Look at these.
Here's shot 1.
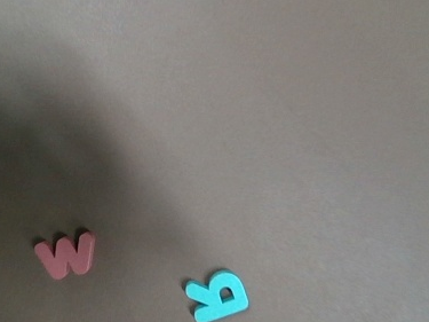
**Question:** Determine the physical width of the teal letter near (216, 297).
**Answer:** Approx. 3.0 centimeters

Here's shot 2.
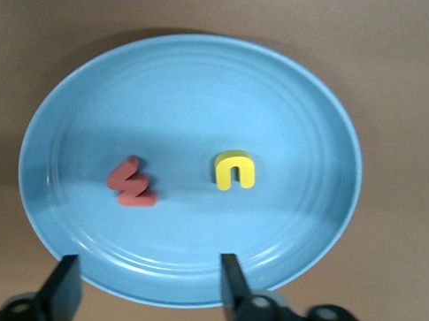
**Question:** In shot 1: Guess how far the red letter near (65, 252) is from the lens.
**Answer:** Approx. 27.1 centimeters

